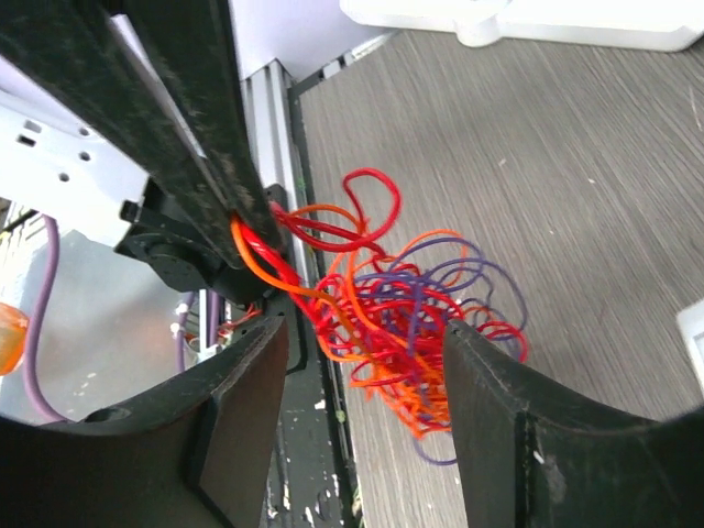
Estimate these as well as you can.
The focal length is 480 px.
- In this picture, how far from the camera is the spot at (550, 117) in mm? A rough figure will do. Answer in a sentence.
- That's 361 mm.
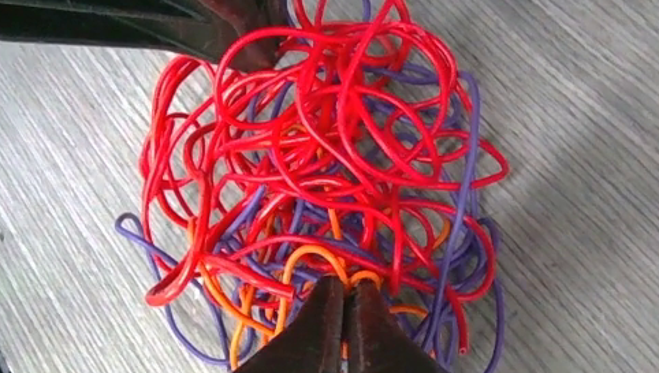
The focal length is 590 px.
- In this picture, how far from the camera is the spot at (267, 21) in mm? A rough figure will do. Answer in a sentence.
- That's 153 mm.
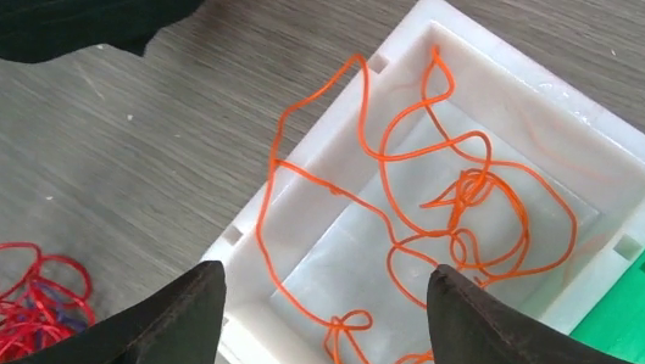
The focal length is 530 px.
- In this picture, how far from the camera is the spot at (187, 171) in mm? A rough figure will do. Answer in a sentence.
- That's 312 mm.
